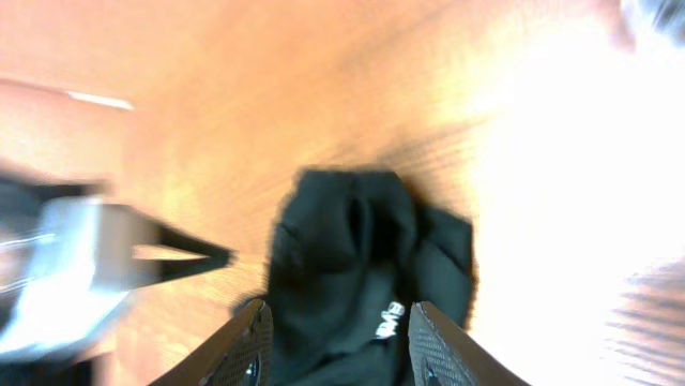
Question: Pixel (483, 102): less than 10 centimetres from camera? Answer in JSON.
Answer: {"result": false}

